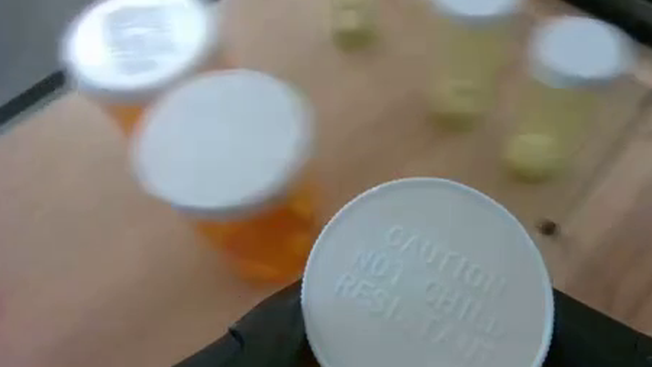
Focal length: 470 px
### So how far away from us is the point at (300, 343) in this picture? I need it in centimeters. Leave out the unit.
7.4

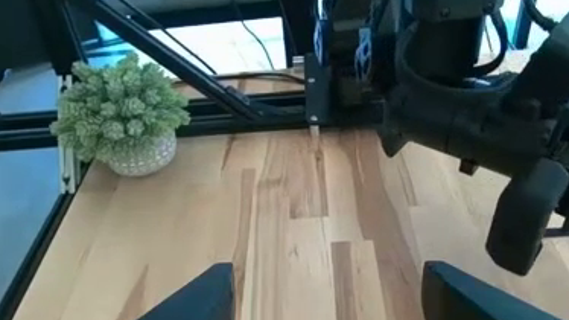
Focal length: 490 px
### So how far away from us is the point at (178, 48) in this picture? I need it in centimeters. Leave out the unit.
70.4

